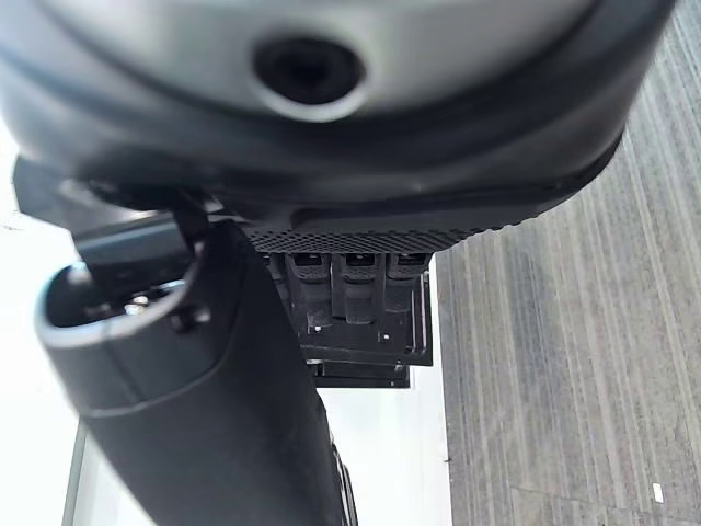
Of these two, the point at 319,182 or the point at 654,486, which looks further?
the point at 654,486

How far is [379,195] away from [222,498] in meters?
0.059

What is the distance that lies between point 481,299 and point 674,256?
0.387m

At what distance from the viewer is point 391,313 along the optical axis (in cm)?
14.4

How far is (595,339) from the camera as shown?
0.640 meters

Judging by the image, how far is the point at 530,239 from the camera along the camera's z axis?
76.9 centimetres

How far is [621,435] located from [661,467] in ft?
0.218

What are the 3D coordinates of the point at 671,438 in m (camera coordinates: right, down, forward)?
(0.528, 0.269, 0.531)

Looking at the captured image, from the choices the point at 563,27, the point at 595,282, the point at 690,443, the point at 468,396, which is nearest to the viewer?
the point at 563,27

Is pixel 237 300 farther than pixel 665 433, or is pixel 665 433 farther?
pixel 665 433

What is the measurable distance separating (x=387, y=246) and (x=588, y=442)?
782 mm

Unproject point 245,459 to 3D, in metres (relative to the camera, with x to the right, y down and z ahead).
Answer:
(-0.018, 0.032, 0.056)

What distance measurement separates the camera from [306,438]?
6.8 cm

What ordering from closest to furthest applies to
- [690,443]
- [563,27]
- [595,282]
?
[563,27], [690,443], [595,282]

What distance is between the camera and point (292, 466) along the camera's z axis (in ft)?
0.214

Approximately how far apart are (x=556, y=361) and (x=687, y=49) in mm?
608

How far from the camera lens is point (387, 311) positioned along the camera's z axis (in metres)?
0.139

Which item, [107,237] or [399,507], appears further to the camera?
[399,507]

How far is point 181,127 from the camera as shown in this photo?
0.044 meters

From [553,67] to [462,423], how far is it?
0.914m

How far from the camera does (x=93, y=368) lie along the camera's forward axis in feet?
0.140

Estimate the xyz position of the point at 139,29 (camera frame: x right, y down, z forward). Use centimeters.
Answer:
(-2.3, -2.7, 3.6)

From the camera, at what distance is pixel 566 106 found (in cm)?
4.6
